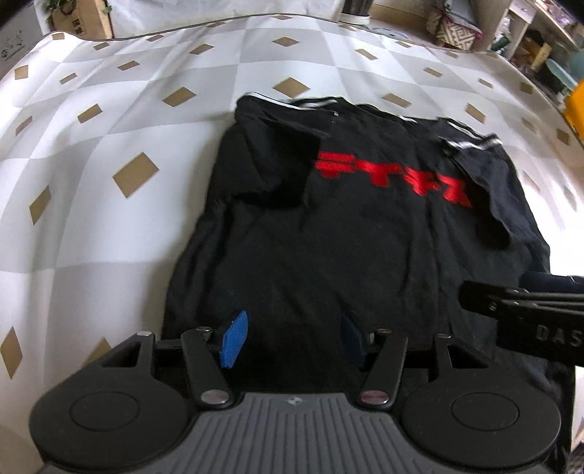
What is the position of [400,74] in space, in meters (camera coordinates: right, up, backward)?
(0.214, 0.357, -0.425)

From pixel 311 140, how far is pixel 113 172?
0.200 meters

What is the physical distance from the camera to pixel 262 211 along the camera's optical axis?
0.205 metres

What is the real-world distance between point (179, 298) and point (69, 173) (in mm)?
239

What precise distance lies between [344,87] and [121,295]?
402mm

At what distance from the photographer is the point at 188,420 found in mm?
50

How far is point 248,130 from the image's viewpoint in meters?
0.231

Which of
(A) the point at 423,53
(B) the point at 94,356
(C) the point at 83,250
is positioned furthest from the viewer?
(A) the point at 423,53

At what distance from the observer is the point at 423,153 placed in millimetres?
250

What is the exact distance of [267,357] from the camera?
16.6 cm

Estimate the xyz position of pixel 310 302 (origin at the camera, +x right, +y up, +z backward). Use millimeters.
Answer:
(12, -33, -184)

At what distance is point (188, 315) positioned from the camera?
169 mm

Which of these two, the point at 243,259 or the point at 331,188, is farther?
the point at 331,188

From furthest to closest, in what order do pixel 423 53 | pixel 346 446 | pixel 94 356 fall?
1. pixel 423 53
2. pixel 94 356
3. pixel 346 446

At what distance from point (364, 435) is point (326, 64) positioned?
0.504 meters

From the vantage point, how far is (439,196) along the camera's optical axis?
0.759 ft

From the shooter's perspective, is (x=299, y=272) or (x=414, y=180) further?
(x=414, y=180)

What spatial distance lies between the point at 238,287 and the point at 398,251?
0.126m

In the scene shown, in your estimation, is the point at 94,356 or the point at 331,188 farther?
the point at 331,188

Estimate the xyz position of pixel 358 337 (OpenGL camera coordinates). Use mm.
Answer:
(27, -34, -106)

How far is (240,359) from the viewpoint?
164mm

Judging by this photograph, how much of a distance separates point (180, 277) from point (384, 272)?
0.149 metres

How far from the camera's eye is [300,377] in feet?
0.532
